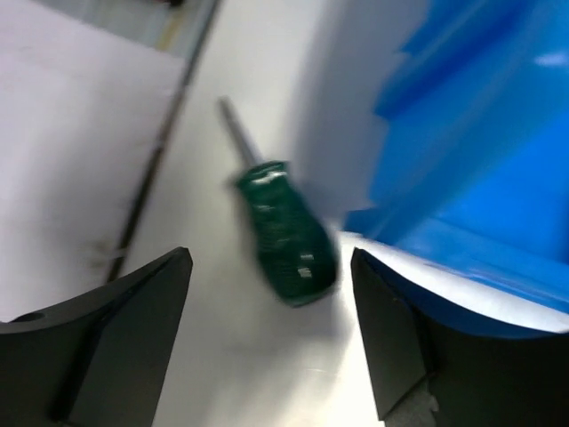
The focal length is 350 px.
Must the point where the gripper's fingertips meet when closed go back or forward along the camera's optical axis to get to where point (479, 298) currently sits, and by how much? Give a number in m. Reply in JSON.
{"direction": "forward", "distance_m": 0.024}

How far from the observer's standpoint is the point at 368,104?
166mm

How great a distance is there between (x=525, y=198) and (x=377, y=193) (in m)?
0.079

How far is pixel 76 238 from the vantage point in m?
0.153

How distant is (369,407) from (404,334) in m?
0.104

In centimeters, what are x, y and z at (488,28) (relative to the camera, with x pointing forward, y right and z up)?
(9.7, 5.8, 5.4)

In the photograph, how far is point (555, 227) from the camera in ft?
0.566

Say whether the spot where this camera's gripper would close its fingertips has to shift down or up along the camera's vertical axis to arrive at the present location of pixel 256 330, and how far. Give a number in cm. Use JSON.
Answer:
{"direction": "down", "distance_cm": 3.6}

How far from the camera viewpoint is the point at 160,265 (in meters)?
0.121

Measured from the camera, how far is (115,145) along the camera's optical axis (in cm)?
15.4

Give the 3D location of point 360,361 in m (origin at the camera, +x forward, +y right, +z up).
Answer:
(0.168, 0.037, -0.069)

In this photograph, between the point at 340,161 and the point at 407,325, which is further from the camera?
the point at 340,161

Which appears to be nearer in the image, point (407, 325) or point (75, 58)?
point (407, 325)

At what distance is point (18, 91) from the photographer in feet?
0.493

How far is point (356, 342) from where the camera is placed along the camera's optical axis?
0.551 ft

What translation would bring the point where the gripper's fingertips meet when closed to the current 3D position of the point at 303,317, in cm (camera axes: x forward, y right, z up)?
(1.6, 1.5, -3.0)

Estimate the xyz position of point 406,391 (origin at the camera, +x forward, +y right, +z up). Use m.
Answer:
(0.086, 0.030, -0.043)

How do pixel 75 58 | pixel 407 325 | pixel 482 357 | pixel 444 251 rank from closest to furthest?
pixel 482 357
pixel 407 325
pixel 444 251
pixel 75 58

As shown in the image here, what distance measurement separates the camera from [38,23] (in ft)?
0.496

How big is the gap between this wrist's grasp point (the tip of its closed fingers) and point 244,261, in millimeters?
18

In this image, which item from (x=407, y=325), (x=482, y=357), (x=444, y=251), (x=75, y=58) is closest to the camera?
(x=482, y=357)

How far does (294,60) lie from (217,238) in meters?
0.091

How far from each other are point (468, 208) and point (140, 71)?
0.546 ft

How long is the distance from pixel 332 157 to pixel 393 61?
5.5 cm

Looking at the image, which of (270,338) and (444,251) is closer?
(444,251)

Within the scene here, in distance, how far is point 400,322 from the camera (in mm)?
90

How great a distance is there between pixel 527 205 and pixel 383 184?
0.261ft
